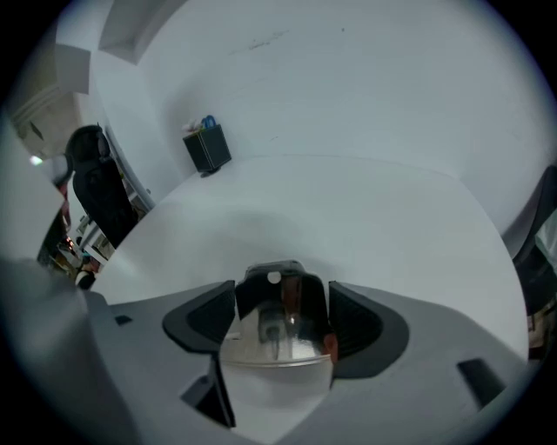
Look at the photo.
Question: From this vantage point, how far off is the spot at column 352, row 118 (centimetres)? Tell me briefly.
Answer: Maybe 22.0 cm.

Question: distance from camera to the spot at column 298, row 126 (centimetres)? Tell me briefly.
Answer: Close to 27.8 cm.

Question: Say which is nearer to the lens: the spot at column 265, row 195 or the spot at column 184, row 200. Answer in a sentence.
Answer: The spot at column 265, row 195 is closer to the camera.

Question: Would you say the spot at column 319, row 210 or the spot at column 211, row 132 is farther from the camera? Tell me briefly.
Answer: the spot at column 211, row 132

Question: At what distance from the camera does the spot at column 337, row 190 appear (centimetres)? Tell me briefly.
Answer: Close to 20.5 cm.

